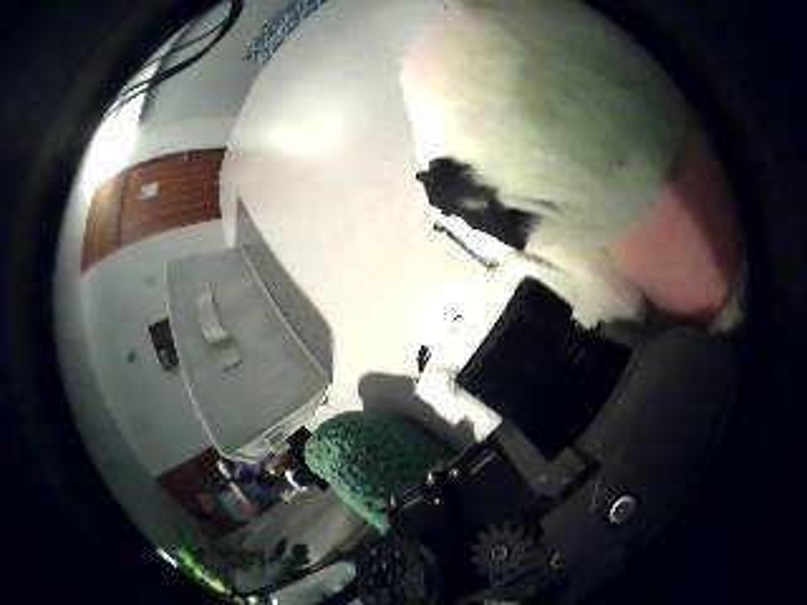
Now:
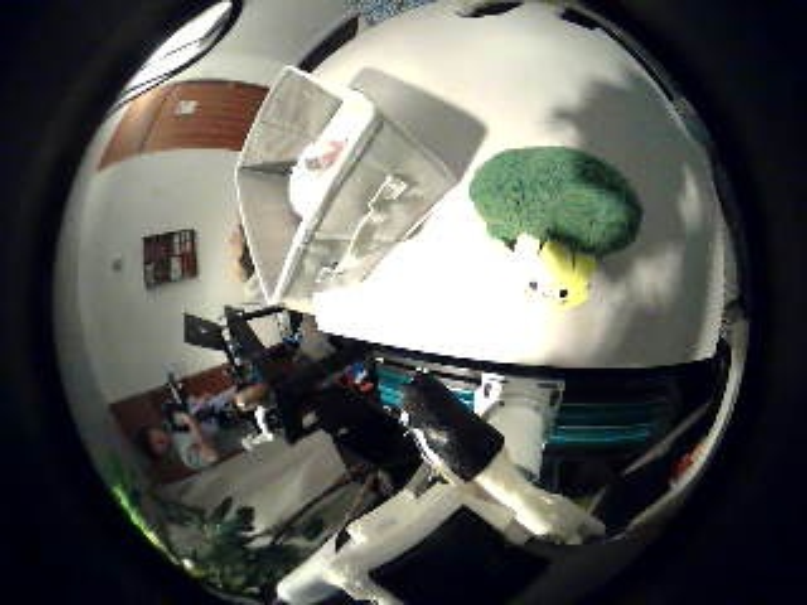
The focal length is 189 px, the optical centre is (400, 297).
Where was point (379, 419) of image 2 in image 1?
hidden
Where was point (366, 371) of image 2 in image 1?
hidden
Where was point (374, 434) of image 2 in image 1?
hidden
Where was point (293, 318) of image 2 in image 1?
hidden
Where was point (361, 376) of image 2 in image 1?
hidden
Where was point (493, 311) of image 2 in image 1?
hidden
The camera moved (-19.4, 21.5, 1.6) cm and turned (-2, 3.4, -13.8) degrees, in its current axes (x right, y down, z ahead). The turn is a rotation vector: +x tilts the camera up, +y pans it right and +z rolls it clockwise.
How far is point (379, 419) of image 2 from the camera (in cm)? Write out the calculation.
Same point in image 1: hidden, so can't triangulate
Estimated depth ~ 144.1 cm
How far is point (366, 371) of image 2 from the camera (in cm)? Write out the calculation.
Same point in image 1: hidden, so can't triangulate
Estimated depth ~ 109.5 cm
